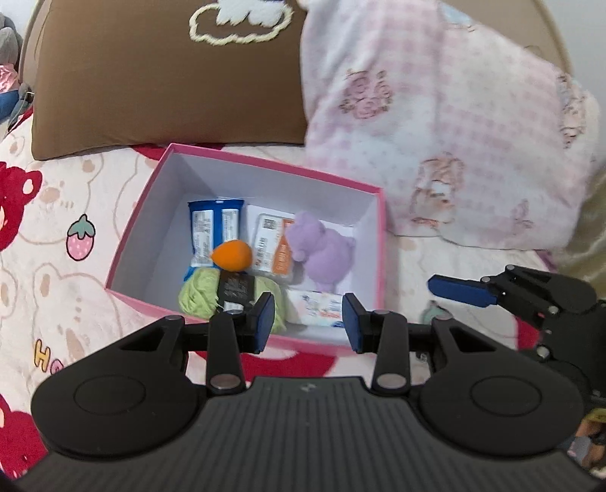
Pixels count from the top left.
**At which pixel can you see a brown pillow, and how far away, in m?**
(152, 83), 0.35 m

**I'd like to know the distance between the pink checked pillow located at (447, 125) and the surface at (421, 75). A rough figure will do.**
Estimated: 0.09 m.

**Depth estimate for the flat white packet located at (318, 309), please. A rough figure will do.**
I'd estimate 0.35 m.

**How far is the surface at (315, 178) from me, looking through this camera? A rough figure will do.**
The depth is 0.35 m.

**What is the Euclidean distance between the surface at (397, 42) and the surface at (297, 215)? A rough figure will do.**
Roughly 0.27 m.

